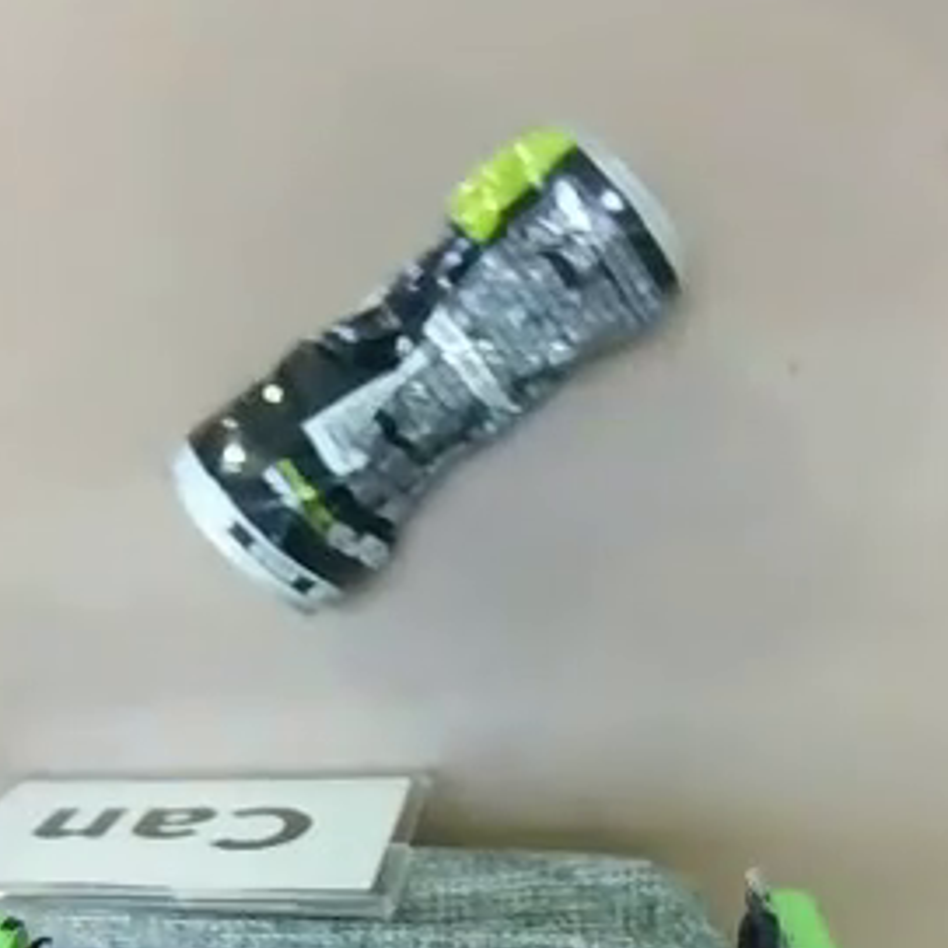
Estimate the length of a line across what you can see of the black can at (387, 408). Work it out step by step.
Actual span: about 13.1 cm
Endpoints: (224, 557), (638, 180)
Apparent span = sqrt((638 - 224)^2 + (557 - 180)^2) = 560 px
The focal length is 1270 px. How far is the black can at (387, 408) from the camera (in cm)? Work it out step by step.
Distance from the camera = focal length * actual span / apparent span = 1270 * 13.1 / 560 = 29.7 cm
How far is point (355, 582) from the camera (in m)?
0.317
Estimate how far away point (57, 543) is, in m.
0.354
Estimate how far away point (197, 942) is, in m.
0.261
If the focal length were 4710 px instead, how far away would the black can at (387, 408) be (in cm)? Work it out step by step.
Distance from the camera = focal length * actual span / apparent span = 4710 * 13.1 / 560 = 110.2 cm
